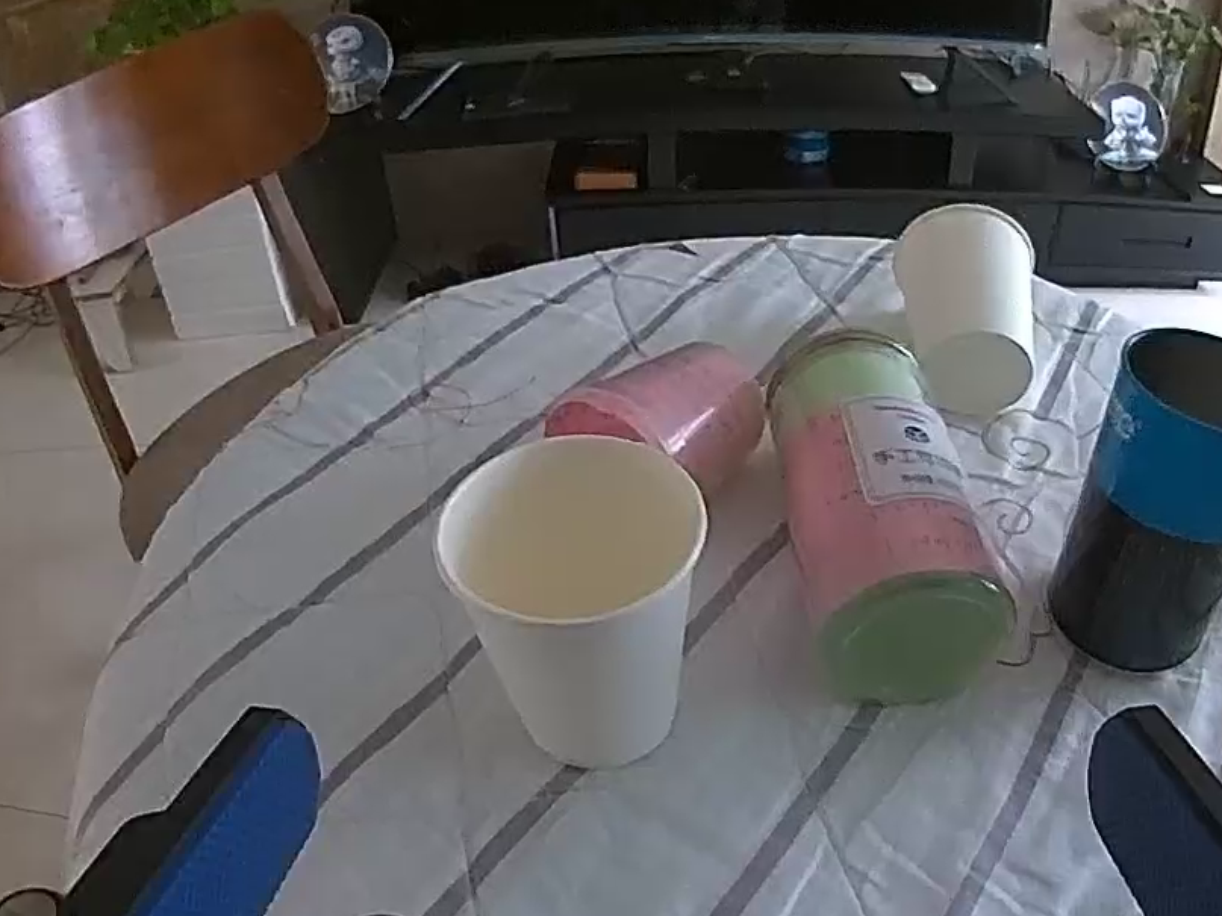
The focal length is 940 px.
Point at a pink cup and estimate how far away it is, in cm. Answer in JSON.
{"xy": [667, 408], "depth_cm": 34.8}
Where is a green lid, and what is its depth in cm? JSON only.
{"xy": [915, 644], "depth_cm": 28.9}
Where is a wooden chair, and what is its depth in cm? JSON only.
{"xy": [144, 162], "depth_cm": 81.2}
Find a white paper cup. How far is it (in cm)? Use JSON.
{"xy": [969, 306], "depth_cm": 40.9}
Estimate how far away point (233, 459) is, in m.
0.41
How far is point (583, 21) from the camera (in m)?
1.72
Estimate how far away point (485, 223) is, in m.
2.11
